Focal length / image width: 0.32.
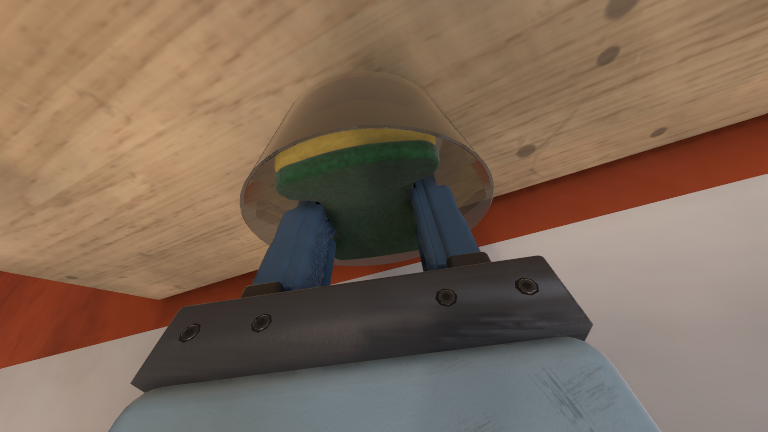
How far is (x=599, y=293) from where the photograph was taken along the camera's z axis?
0.545 ft

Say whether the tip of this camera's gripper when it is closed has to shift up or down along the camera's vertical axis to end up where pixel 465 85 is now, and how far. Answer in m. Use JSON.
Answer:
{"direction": "up", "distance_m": 0.049}

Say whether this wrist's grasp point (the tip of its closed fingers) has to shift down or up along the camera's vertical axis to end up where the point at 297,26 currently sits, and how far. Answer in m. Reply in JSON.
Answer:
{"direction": "up", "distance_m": 0.058}

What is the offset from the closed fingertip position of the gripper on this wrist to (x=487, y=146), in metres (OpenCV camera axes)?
(0.071, -0.029, 0.014)

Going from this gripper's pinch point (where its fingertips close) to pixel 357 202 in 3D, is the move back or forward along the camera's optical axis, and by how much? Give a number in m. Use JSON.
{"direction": "back", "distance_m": 0.028}

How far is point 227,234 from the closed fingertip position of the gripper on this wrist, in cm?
14.7

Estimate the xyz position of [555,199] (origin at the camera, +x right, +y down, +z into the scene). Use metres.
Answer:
(0.128, -0.012, 0.202)

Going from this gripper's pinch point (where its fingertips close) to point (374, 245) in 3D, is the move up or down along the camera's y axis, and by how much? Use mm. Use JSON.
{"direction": "down", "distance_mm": 31}

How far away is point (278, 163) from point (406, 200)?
0.059 m

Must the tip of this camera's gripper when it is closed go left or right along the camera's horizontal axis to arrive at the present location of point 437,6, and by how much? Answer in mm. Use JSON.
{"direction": "right", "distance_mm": 28}

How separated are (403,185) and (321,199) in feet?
0.118

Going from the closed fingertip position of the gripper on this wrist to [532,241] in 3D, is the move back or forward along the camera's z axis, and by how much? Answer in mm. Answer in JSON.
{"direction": "forward", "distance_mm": 43}

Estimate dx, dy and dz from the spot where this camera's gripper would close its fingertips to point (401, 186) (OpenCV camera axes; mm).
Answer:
(15, 1, -36)

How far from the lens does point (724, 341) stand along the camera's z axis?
0.448ft

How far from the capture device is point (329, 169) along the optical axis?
95 millimetres

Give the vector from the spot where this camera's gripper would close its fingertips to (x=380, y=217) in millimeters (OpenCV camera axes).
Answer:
(6, 15, -13)

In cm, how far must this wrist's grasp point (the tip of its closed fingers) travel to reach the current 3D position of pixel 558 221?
14.1

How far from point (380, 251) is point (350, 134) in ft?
0.282

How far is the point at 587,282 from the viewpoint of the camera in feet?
0.562

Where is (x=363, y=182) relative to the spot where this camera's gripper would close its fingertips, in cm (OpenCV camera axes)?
(-0.1, 0.1, -4.5)
